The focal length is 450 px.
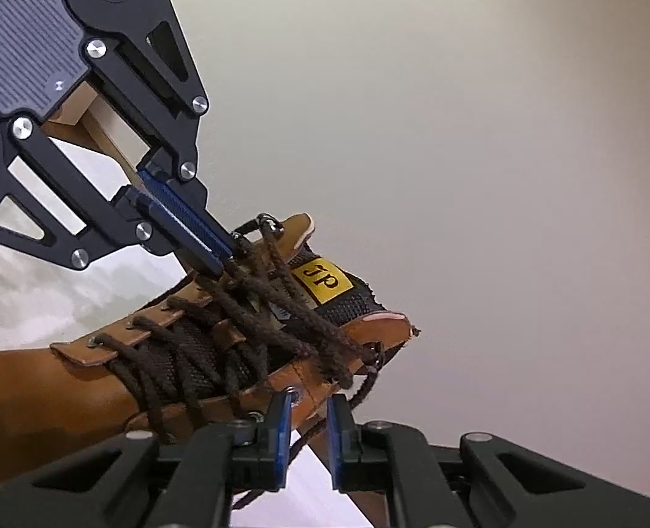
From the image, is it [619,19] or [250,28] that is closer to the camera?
[619,19]

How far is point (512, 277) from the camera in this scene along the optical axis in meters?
1.694

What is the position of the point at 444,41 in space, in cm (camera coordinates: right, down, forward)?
(49.9, -93.3, 170.5)

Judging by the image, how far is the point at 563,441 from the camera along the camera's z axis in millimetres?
1651

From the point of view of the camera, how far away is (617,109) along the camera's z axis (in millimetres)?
1520

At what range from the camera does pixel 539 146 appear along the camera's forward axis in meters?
1.633

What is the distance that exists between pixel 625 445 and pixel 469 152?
1430 mm

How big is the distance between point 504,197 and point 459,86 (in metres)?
0.485

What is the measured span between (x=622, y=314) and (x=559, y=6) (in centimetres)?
131.7

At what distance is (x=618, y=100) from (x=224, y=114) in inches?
68.14

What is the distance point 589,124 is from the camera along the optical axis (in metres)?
1.564

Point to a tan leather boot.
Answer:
(0, 393)

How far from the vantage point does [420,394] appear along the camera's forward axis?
1817 millimetres

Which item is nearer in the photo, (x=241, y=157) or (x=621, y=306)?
(x=621, y=306)

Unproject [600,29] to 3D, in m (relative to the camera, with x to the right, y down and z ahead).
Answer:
(1.174, -1.021, 1.502)

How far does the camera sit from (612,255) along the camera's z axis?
1.574 meters

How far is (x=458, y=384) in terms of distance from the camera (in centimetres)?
177.2
